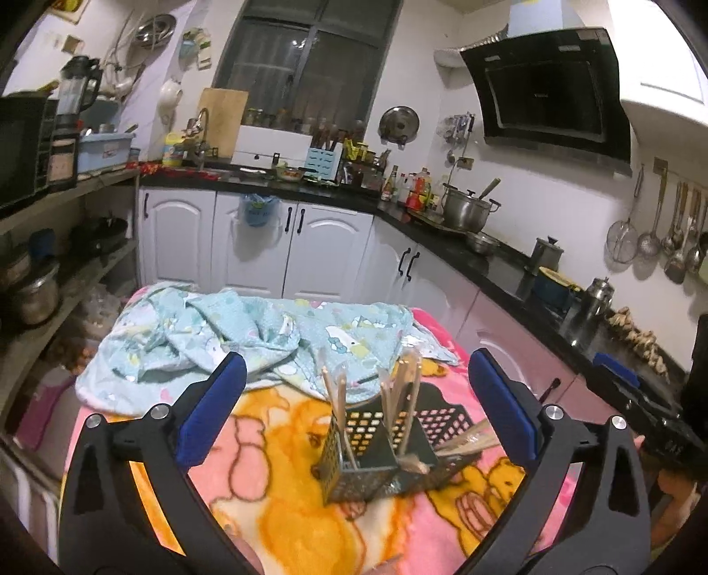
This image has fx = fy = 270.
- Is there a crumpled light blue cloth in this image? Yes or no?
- Yes
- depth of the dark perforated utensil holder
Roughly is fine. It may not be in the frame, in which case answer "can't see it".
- About 27 cm
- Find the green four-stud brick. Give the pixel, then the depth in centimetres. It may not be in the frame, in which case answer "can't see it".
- can't see it
